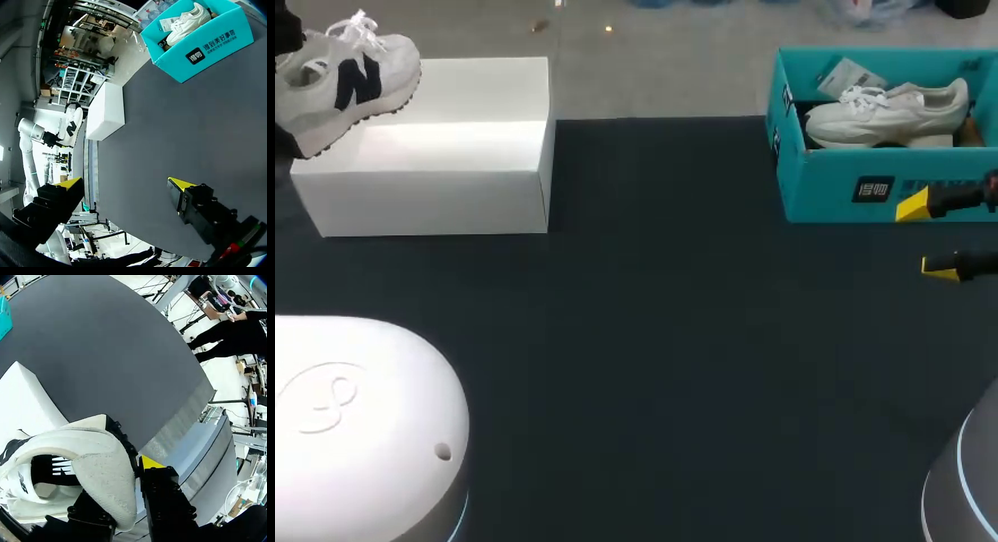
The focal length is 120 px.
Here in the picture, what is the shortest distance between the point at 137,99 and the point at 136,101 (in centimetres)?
1.0

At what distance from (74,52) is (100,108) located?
10.387ft

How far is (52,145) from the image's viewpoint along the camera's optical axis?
64.2 centimetres

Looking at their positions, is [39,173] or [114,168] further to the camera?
[39,173]

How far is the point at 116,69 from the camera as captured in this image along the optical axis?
3.11 meters

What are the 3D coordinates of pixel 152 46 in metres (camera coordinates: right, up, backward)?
(0.089, 0.372, -0.395)

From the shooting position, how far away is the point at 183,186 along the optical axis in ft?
0.27

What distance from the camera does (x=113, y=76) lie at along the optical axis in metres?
3.13

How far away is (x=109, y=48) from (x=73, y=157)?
4352mm

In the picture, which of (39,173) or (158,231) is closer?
(158,231)

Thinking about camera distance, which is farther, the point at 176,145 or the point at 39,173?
the point at 39,173

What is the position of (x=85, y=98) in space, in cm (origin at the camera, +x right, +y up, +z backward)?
(-191.6, 144.1, -427.7)

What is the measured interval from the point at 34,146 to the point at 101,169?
4265 mm

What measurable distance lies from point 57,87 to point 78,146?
277.0 centimetres

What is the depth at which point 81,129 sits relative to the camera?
6.179 ft

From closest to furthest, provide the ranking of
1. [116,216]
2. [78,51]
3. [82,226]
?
[116,216] < [82,226] < [78,51]

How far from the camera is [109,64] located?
124.97 inches

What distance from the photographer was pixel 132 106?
26.44 inches

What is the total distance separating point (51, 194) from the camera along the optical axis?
58mm

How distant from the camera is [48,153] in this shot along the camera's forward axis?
4.594ft

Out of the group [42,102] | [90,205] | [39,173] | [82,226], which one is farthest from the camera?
[42,102]

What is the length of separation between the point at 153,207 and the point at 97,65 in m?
3.68

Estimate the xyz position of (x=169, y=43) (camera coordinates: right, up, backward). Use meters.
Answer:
(0.169, 0.406, -0.391)
